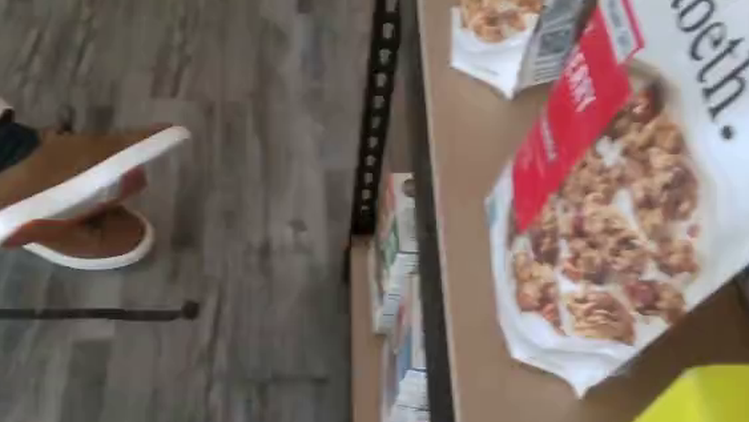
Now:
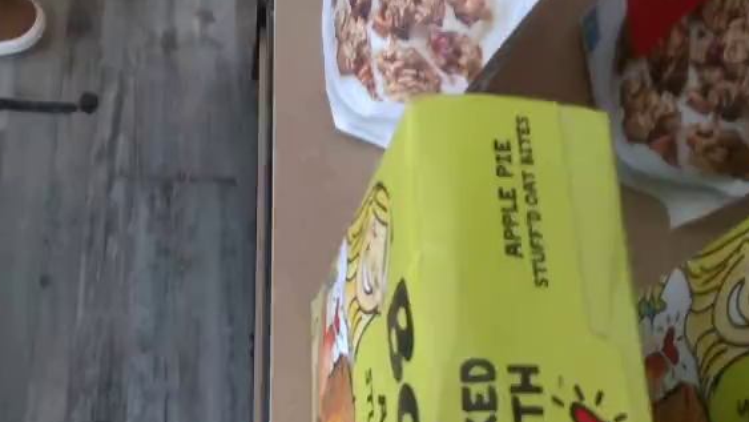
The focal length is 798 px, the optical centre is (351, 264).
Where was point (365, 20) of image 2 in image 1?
[552, 265]
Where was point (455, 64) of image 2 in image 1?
[653, 307]
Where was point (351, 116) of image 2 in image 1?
[530, 348]
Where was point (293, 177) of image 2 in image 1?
[476, 408]
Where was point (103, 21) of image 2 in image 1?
[204, 235]
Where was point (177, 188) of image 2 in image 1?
[273, 390]
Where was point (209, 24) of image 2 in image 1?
[301, 233]
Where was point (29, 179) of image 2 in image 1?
[133, 385]
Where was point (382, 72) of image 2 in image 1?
[571, 311]
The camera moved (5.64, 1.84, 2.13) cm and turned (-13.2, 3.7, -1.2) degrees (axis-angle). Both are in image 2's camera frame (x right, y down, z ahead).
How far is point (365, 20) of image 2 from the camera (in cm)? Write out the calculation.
In image 1: (552, 265)
Lens distortion: small
Corrected for the turn = (552, 265) rotated by (13.2, -3.7, 1.2) degrees = (504, 83)
Parallax in x = 504 - 365 = 139 px
Pixels from centre = 504 - 351 = 153 px
Depth = (focal length · move right - pixels from centre · move ahead) / parallax = (798 · 5.64 - 153 · 2.13) / 139 = (4500.72 - 325.89) / 139 = 4174.83 / 139 = 30.0 cm
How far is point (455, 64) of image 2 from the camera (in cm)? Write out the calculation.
In image 1: (653, 307)
Lens distortion: small
Corrected for the turn = (653, 307) rotated by (13.2, -3.7, 1.2) degrees = (600, 128)
Parallax in x = 600 - 455 = 145 px
Pixels from centre = 600 - 351 = 249 px
Depth = (focal length · move right - pixels from centre · move ahead) / parallax = (798 · 5.64 - 249 · 2.13) / 145 = (4500.72 - 530.37) / 145 = 3970.35 / 145 = 27.4 cm
